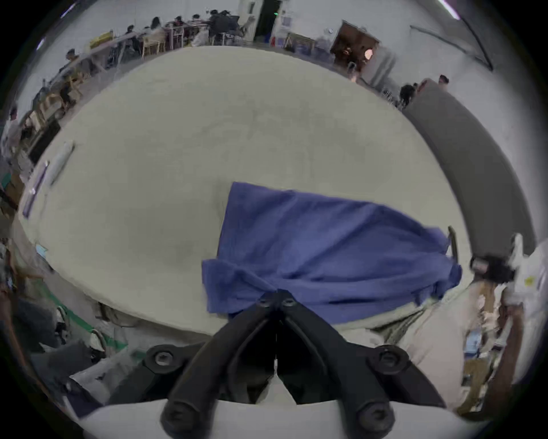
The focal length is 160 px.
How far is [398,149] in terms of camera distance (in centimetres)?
67.4

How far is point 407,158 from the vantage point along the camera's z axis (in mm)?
688
